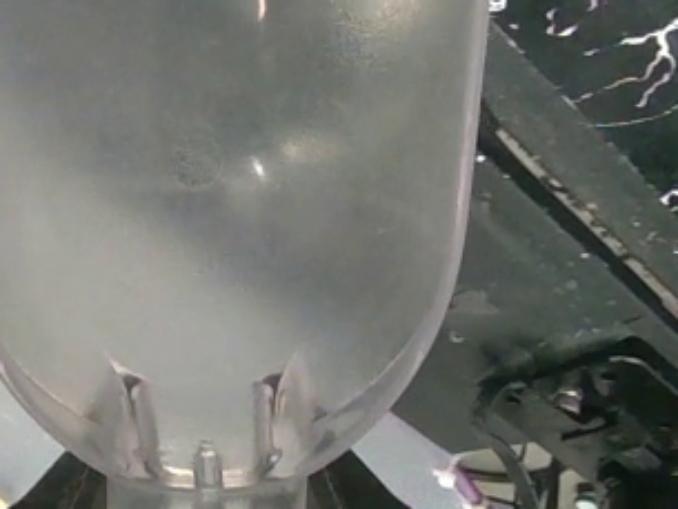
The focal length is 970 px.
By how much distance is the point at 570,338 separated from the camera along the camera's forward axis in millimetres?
358

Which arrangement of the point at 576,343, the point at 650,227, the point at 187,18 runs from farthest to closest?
the point at 576,343 → the point at 650,227 → the point at 187,18

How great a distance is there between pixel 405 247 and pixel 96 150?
3.6 cm

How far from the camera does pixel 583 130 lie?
0.900ft

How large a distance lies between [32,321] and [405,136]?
4.5 cm

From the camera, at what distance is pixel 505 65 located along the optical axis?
0.855 ft

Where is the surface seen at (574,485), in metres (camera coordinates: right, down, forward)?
(0.101, 0.101, 0.427)

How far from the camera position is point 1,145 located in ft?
0.32

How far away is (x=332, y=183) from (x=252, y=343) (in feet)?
0.06

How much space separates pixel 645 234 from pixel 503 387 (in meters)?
0.11

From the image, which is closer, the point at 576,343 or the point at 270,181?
the point at 270,181

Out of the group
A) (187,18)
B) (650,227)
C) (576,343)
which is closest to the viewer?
(187,18)

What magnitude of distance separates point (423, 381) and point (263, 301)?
11.78 inches

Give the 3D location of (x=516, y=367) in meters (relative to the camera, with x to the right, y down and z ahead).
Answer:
(0.068, 0.045, 0.385)

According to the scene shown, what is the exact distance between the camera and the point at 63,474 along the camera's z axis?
113 mm

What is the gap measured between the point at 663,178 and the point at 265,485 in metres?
0.20

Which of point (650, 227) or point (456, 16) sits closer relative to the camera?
point (456, 16)

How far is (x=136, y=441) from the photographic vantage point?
0.11 meters

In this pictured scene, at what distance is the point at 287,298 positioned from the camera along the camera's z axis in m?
0.10

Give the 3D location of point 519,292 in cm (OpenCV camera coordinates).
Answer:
(6.1, 1.3, 34.2)

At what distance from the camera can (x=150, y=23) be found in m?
0.09

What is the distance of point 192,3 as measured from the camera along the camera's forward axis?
0.299 feet
